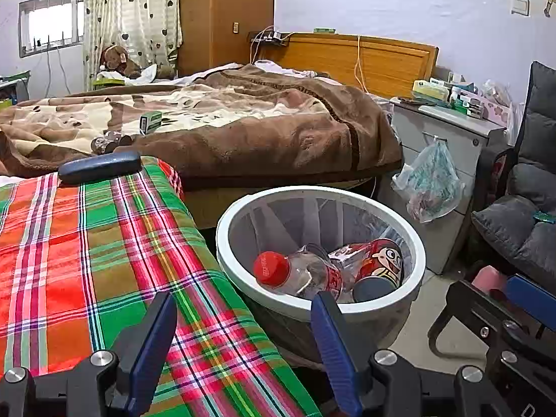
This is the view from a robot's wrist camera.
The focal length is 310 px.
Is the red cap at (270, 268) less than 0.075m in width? Yes.
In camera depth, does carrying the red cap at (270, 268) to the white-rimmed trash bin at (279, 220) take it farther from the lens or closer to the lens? farther
